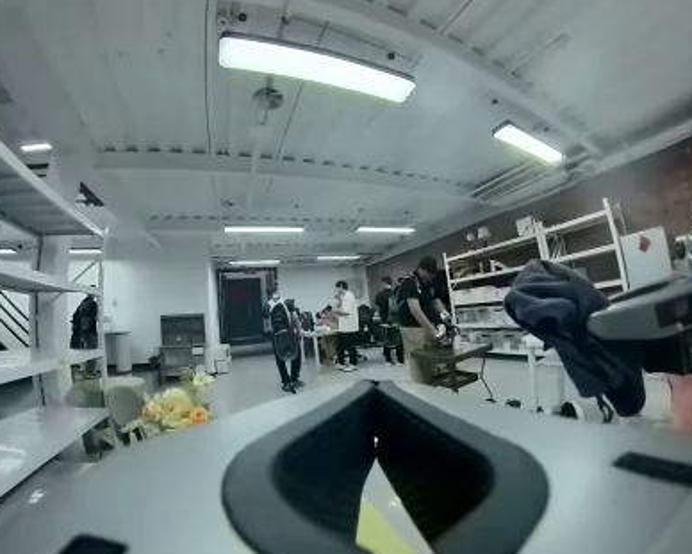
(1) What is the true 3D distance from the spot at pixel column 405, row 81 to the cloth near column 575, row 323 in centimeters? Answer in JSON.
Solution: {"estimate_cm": 175}
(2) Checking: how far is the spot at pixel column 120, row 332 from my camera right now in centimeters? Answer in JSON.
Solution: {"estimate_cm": 412}
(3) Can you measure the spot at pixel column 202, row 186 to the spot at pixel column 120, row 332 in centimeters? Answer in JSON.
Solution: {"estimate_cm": 324}
